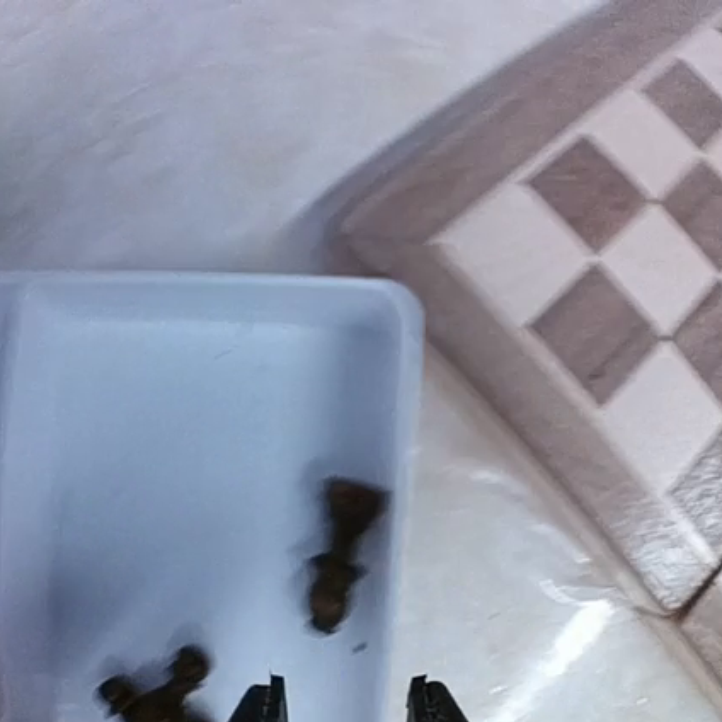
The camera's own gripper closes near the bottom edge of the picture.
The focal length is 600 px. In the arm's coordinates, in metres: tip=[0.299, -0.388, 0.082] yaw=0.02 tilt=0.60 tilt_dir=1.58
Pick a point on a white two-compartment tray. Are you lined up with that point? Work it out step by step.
White two-compartment tray: at (135, 433)
Where the gripper would land if it went straight down: (343, 630)
Offset right in the picture ≈ -0.060 m
Offset up in the picture ≈ 0.055 m
Picture right, in the arm's axes = (cos(yaw), sin(yaw)) = (cos(0.02), sin(0.02)) = (1.000, 0.020)
Picture up, in the arm's axes = (-sin(yaw), cos(yaw)) = (-0.020, 1.000)
Move = offset right × picture right + offset up × picture up = -0.060 × (1.000, 0.020) + 0.055 × (-0.020, 1.000) = (-0.061, 0.054) m
Goal = tip + move = (0.299, -0.388) + (-0.061, 0.054) = (0.238, -0.334) m
Length of the move = √((-0.061)² + 0.054²) = 0.081 m
Lined up (within 0.02 m)? 0.081 ≥ 0.02, so no
